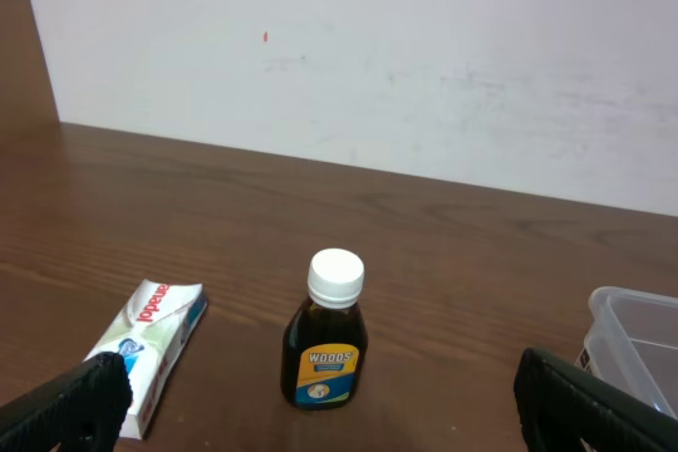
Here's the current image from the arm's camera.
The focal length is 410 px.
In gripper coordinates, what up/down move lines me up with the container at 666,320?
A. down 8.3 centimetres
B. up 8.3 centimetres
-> A
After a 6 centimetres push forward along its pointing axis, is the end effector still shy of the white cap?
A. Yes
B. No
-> A
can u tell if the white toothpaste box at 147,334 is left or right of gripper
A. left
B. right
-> A
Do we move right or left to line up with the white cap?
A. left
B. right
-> B
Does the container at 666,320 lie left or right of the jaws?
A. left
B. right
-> B
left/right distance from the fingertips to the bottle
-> Right 0.7 centimetres.
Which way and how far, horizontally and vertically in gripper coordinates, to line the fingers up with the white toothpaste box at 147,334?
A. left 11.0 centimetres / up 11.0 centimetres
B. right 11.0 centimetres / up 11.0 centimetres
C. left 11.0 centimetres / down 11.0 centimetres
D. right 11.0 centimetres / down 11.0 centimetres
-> C
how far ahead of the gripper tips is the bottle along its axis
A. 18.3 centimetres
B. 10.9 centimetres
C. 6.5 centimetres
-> B
